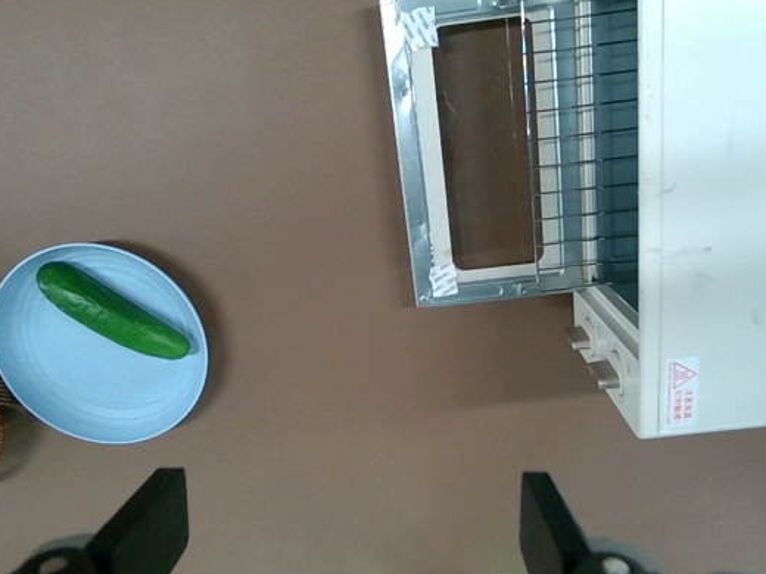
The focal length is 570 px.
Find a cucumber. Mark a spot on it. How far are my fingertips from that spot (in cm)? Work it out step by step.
Where the fingertips would meet: pixel (364, 472), depth ≈ 15.5 cm
Cucumber: pixel (74, 290), depth ≈ 55.3 cm
Ahead = object depth − fingertip depth = 55.3 − 15.5 = 39.8 cm
Right of the fingertips ≈ -30.9 cm
Down from the fingertips ≈ -4.0 cm
Distance = √(ahead² + right² + down²) = √(39.8² + (-30.9)² + (-4.0)²) = 50.5 cm
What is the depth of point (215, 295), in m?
0.594
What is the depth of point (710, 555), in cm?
69.5
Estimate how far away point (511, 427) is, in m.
0.643
